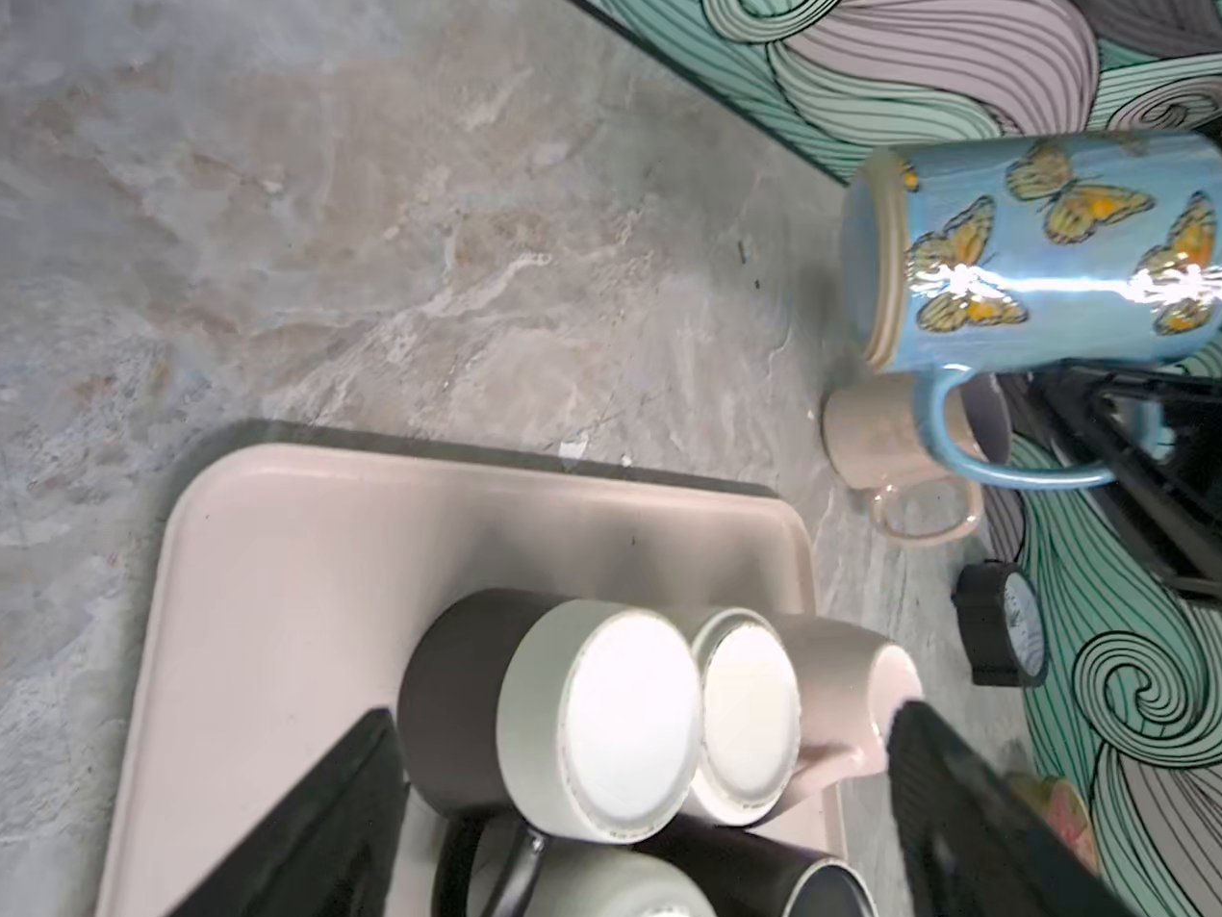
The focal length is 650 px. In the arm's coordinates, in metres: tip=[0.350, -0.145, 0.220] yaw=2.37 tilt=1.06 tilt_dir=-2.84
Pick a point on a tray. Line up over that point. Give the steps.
Tray: pixel (320, 547)
Spot straight below the gripper: (271, 696)
Offset right in the picture ≈ 0.008 m
Offset up in the picture ≈ 0.052 m
Picture right, in the arm's axes = (cos(yaw), sin(yaw)) = (cos(2.37), sin(2.37)) = (-0.717, 0.697)
Picture up, in the arm's axes = (-sin(yaw), cos(yaw)) = (-0.697, -0.717)
Move = offset right × picture right + offset up × picture up = 0.008 × (-0.717, 0.697) + 0.052 × (-0.697, -0.717) = (-0.042, -0.032) m
Target = tip + move = (0.350, -0.145) + (-0.042, -0.032) = (0.308, -0.177) m
Distance to move = √((-0.042)² + (-0.032)²) = 0.053 m
Lined up before the move (within 0.02 m)? 0.053 ≥ 0.02, so no
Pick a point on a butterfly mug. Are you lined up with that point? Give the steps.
Butterfly mug: pixel (1026, 251)
Spot straight below the gripper: (271, 696)
Offset right in the picture ≈ 0.155 m
Offset up in the picture ≈ 0.129 m
Picture right, in the arm's axes = (cos(yaw), sin(yaw)) = (cos(2.37), sin(2.37)) = (-0.717, 0.697)
Picture up, in the arm's axes = (-sin(yaw), cos(yaw)) = (-0.697, -0.717)
Move = offset right × picture right + offset up × picture up = 0.155 × (-0.717, 0.697) + 0.129 × (-0.697, -0.717) = (-0.201, 0.016) m
Target = tip + move = (0.350, -0.145) + (-0.201, 0.016) = (0.149, -0.129) m
Distance to move = √((-0.201)² + 0.016²) = 0.202 m
Lined up (within 0.02 m)? 0.202 ≥ 0.02, so no
